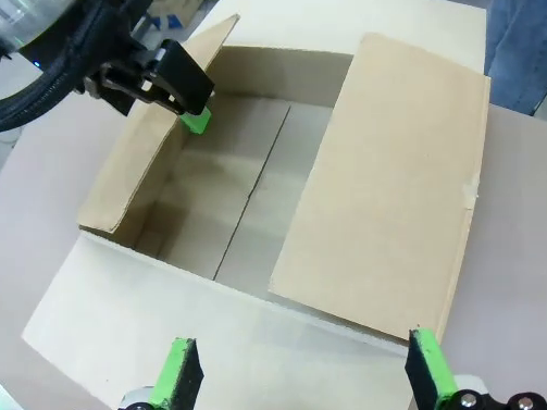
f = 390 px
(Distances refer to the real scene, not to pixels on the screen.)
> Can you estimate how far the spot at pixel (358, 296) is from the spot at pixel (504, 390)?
Roughly 194 mm.
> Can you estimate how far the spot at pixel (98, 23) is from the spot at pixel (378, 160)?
Roughly 207 mm.
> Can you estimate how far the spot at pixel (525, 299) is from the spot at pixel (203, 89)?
Roughly 343 mm.
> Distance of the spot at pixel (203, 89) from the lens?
Somewhere near 281 mm.
